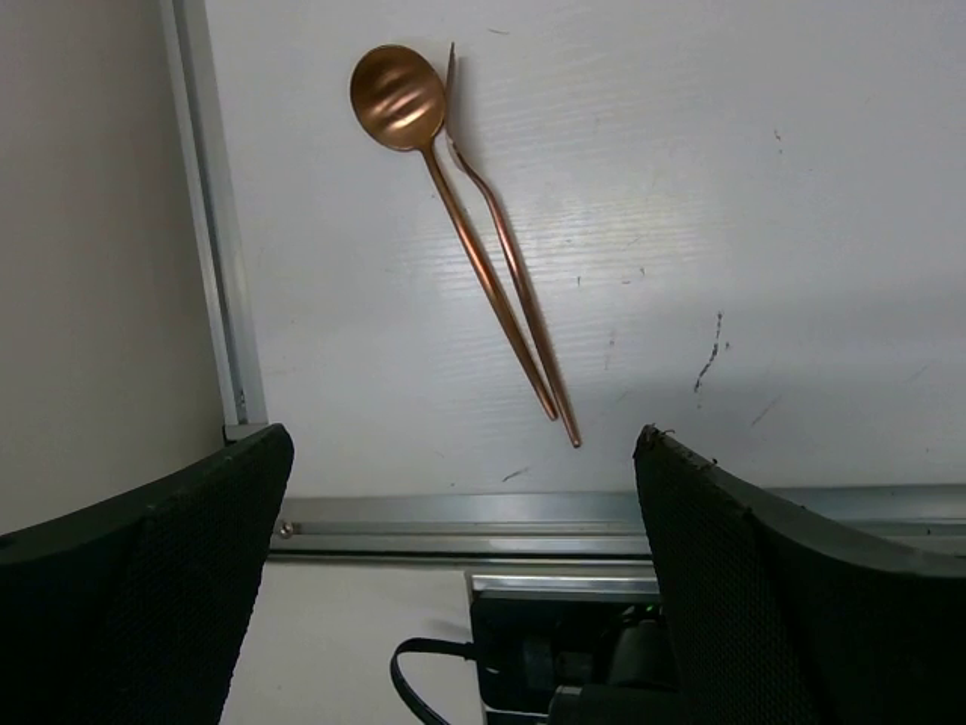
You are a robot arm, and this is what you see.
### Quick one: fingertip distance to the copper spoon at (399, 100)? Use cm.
Something like 21.8 centimeters.

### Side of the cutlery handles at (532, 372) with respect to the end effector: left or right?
From what I can see, right.

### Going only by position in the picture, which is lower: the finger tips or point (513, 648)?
Point (513, 648) is lower in the picture.

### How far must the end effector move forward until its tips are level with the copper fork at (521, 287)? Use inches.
Roughly 5.9 inches ahead of the tips.

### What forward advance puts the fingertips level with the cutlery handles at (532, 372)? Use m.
0.118 meters along the approach axis.

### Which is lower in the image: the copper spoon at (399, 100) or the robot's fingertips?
The robot's fingertips are lower in the image.

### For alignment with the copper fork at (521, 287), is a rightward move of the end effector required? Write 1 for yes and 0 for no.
1

